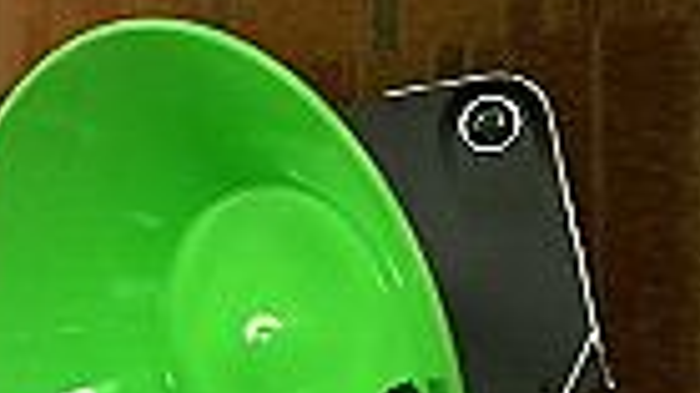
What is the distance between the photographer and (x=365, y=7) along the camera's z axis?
769 mm

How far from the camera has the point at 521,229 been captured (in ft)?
1.44

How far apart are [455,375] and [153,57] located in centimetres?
13.3

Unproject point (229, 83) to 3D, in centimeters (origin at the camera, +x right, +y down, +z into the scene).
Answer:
(-3.9, -3.6, 14.8)

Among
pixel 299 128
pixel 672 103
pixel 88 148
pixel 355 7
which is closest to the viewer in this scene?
pixel 299 128

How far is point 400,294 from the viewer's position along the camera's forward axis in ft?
0.47

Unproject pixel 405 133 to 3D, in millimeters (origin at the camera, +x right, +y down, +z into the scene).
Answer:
(54, -61, 442)

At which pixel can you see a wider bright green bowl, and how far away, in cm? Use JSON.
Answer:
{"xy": [173, 259], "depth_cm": 19.6}

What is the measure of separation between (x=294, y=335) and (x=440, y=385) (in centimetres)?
7.1

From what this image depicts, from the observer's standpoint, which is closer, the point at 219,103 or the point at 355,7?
the point at 219,103

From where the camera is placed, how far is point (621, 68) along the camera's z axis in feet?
2.10

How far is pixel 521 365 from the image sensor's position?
43.2 cm

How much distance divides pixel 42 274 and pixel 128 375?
0.174ft

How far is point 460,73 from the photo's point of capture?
708 mm

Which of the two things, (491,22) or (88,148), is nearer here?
(88,148)

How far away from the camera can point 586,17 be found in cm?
65.8

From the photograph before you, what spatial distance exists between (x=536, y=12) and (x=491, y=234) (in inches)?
16.51

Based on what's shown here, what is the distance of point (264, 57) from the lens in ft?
0.43
